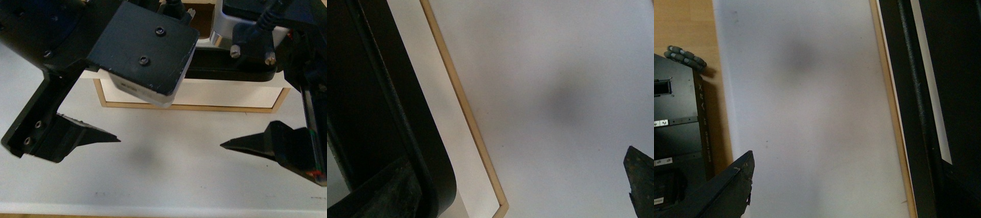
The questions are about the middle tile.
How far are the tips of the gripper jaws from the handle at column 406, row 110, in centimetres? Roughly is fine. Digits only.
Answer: 5
